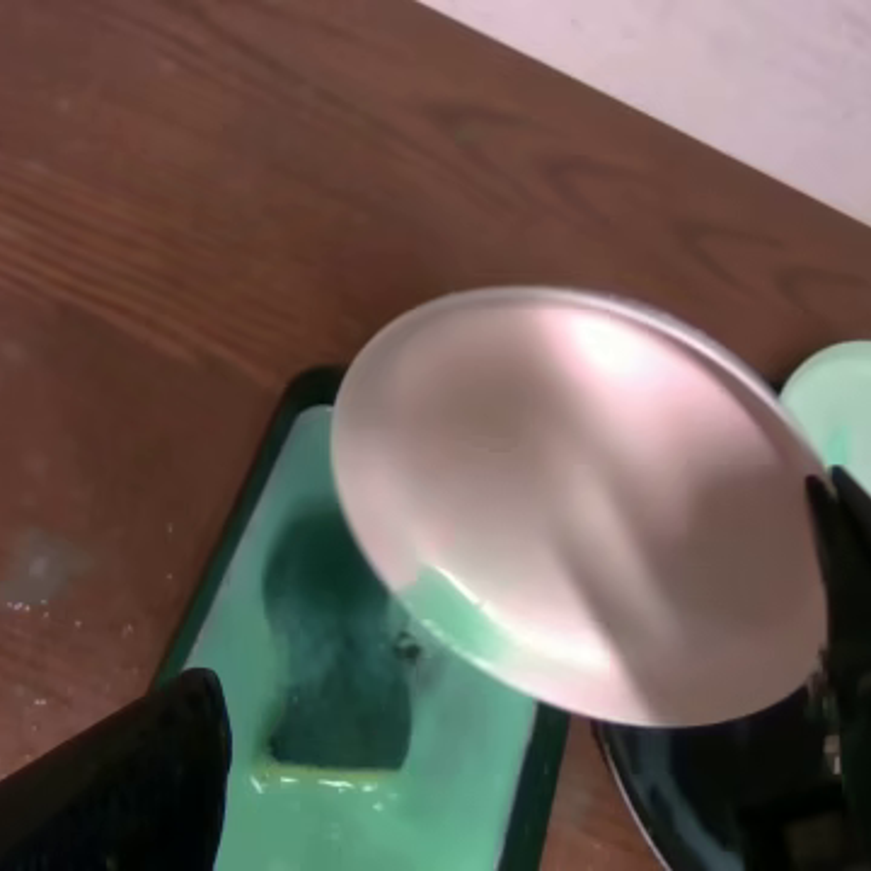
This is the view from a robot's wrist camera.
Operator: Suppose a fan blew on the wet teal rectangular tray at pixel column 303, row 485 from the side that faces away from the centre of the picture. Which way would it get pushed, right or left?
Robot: right
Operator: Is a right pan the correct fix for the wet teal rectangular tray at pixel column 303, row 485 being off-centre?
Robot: no
